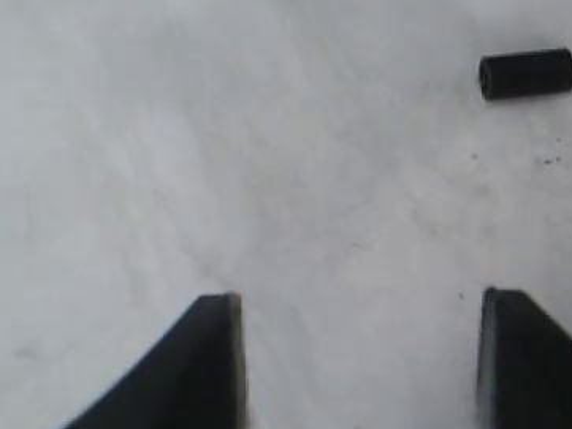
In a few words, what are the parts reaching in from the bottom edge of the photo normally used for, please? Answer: Gripping and holding objects
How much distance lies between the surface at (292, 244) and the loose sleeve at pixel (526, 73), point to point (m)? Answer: 0.113 metres
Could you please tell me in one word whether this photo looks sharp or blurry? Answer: Blurry
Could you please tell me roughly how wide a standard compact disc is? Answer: A standard compact disc is about 12 centimetres across.
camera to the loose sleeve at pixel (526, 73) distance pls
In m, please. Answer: 0.290 metres
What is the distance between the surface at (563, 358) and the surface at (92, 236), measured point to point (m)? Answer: 0.251 metres
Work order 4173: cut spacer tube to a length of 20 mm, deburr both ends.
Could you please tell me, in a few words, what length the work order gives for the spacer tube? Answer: 20 mm
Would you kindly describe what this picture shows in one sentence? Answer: A small black cylindrical object lies near the top right of a pale, slightly marked surface, with two dark gripper fingers visible at the bottom.
